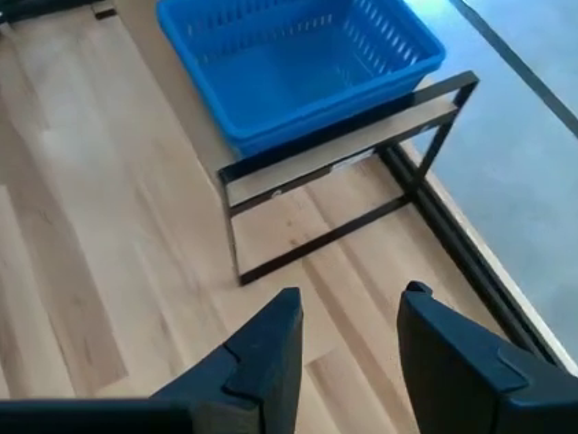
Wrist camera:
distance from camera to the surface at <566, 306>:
133 centimeters
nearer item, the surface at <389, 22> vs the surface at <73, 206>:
the surface at <389, 22>
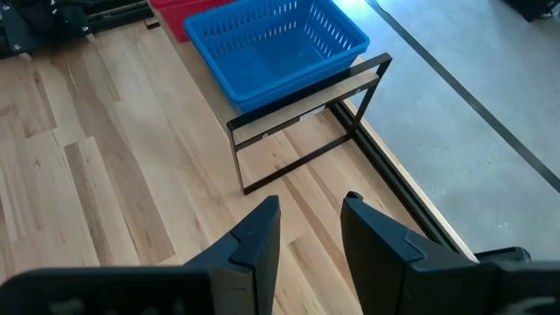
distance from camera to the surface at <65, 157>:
42 centimeters
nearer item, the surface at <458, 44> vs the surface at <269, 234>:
the surface at <269, 234>
